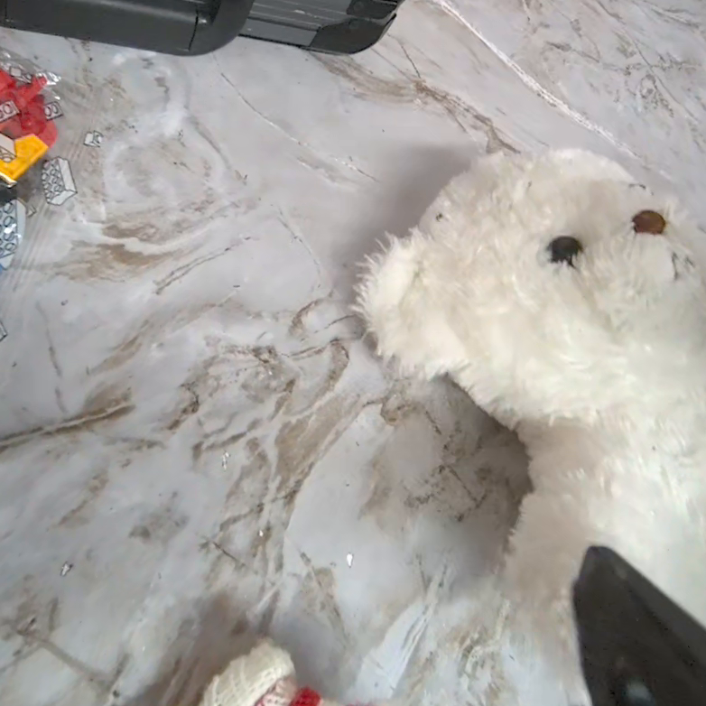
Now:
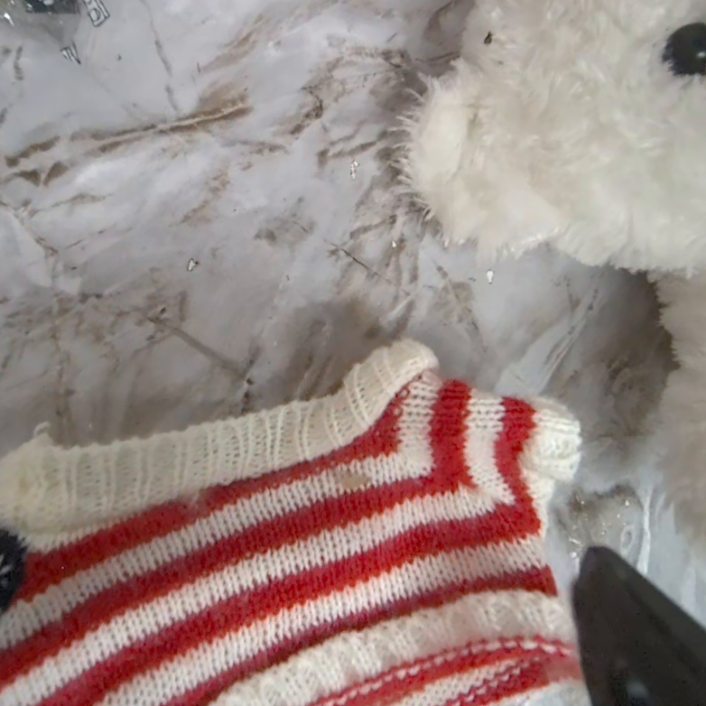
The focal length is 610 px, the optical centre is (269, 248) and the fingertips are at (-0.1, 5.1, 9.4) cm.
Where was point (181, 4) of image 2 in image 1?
[75, 312]
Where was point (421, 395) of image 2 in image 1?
out of view
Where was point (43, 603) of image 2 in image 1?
out of view
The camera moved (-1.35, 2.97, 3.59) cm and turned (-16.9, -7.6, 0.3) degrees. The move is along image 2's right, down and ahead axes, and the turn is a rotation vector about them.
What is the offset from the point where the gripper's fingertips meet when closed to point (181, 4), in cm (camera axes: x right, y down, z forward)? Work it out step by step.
Match in image 1: (75, 312)
Lens distortion: small, but non-square pixels can throw off triangulation
Depth: about 20.8 cm
Right of the camera: about -3.0 cm
Down from the camera: about -7.8 cm
Offset = (right, down, depth) - fingertips = (-3.0, -7.8, 20.8) - (-0.1, 5.1, 9.4) = (-2.9, -12.9, 11.4) cm
Between the fingers? no
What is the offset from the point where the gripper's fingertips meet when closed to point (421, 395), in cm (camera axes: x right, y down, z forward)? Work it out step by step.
Match in image 1: out of view, so can't triangulate
Depth: about 16.2 cm
Right of the camera: about 4.0 cm
Down from the camera: about 3.7 cm
Offset = (right, down, depth) - fingertips = (4.0, 3.7, 16.2) - (-0.1, 5.1, 9.4) = (4.1, -1.4, 6.8) cm
Between the fingers? no
